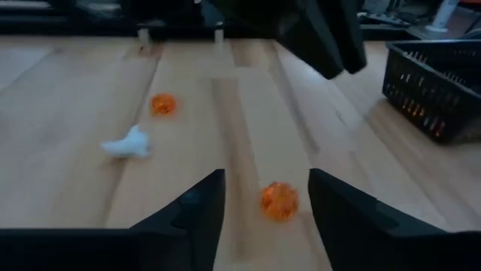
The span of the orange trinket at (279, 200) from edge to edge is 2.4 centimeters.
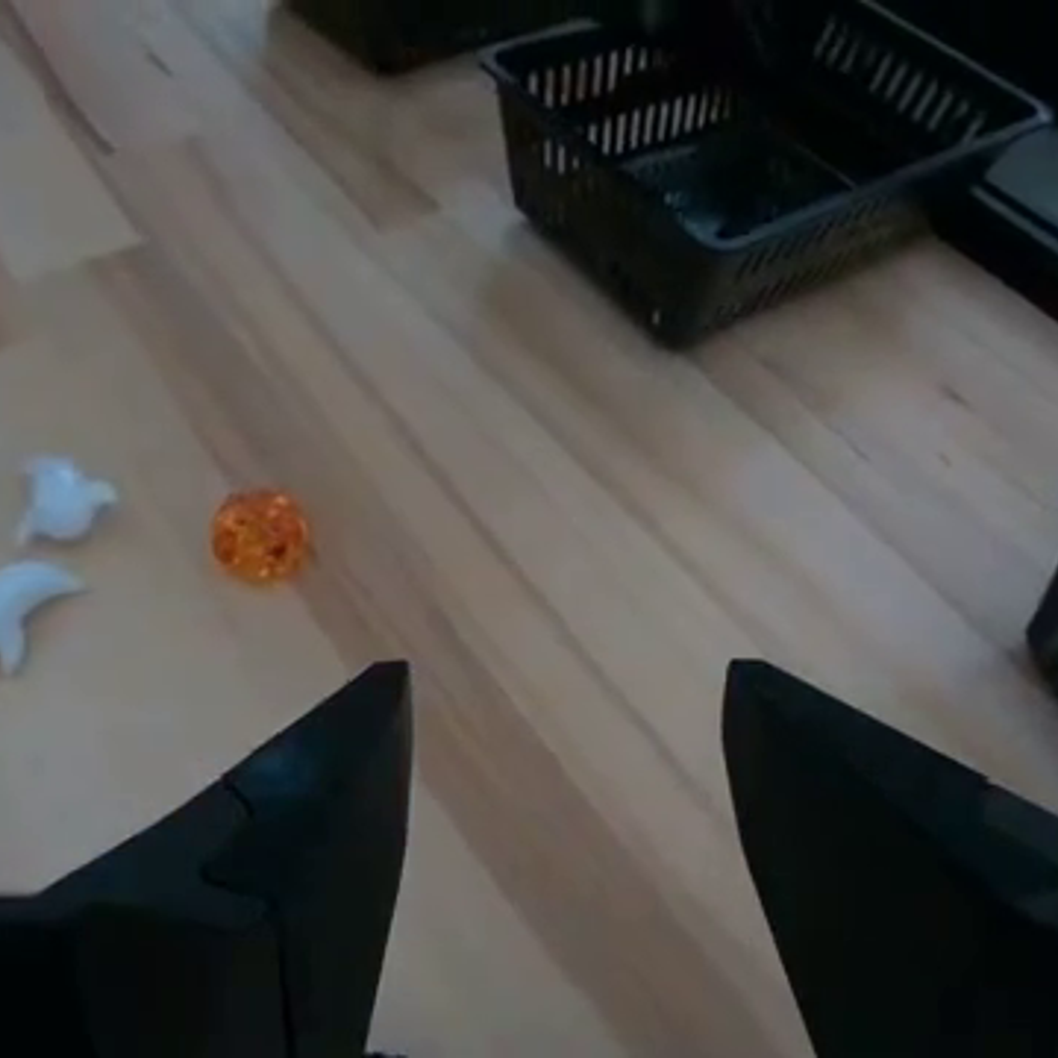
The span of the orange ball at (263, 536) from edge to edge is 2.5 centimeters.
